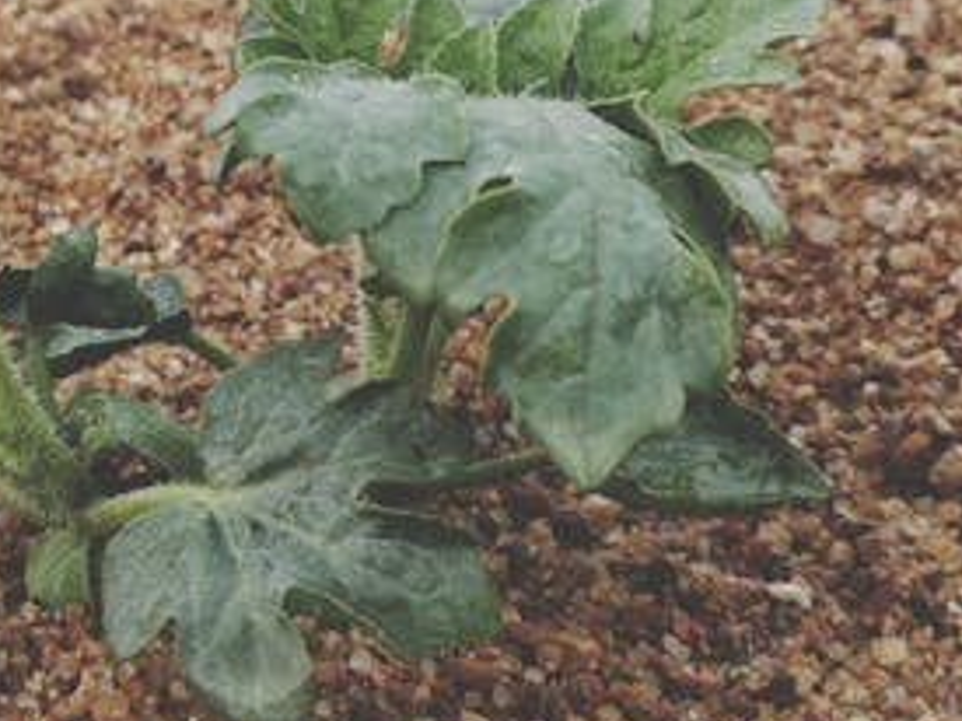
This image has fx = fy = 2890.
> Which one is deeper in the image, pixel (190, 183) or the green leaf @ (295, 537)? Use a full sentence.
Of the green leaf @ (295, 537) and pixel (190, 183), the more distant from the viewpoint is pixel (190, 183).
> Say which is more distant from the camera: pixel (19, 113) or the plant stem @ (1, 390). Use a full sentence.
Of the two, pixel (19, 113) and the plant stem @ (1, 390), the farther is pixel (19, 113).
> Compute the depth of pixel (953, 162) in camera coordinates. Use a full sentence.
The distance between the lens and pixel (953, 162) is 17.3 in.
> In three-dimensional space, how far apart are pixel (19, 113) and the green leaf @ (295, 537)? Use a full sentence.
The green leaf @ (295, 537) lies at a distance from pixel (19, 113) of about 5.6 in.
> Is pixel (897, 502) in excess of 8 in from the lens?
Yes.
